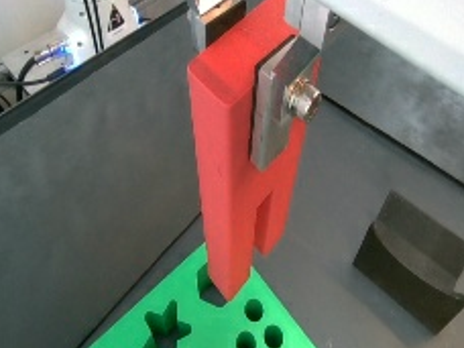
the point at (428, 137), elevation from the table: 0.029m
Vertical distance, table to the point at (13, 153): 0.144m
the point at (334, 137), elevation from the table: 0.000m
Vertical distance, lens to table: 0.401m
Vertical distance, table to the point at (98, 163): 0.102m
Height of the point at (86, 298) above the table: 0.027m
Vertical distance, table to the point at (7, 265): 0.087m
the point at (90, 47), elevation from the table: 0.085m
